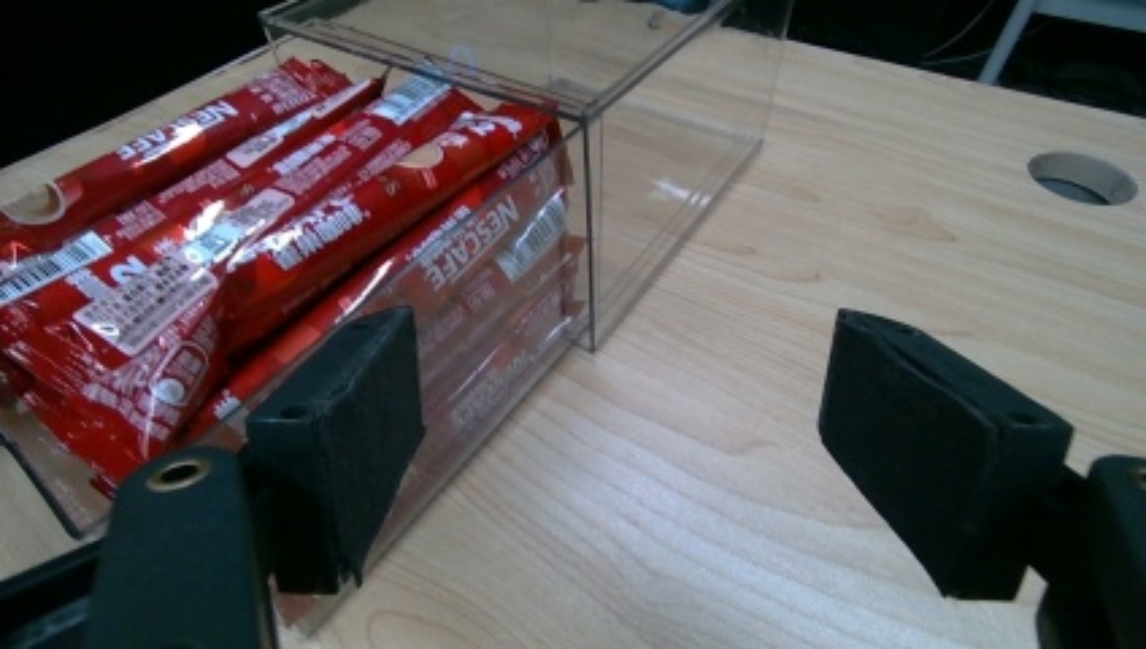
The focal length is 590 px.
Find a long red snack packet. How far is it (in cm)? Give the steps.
Pixel: (133, 169)
Edge pixels: (151, 133), (174, 176)
Apparent size = sqrt((174 - 151)^2 + (176 - 133)^2) = 49 px
Real size: about 1.5 cm
Distance from the camera = focal length * real size / apparent size = 590 * 1.5 / 49 = 18.1 cm
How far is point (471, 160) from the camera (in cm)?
16.5
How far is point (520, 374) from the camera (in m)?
0.219
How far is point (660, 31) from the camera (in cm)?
33.7
